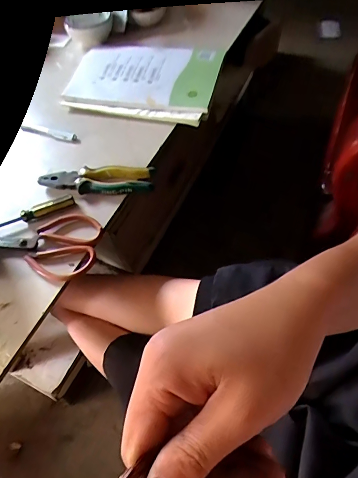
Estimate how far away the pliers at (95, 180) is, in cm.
58.3
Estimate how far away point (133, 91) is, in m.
0.721
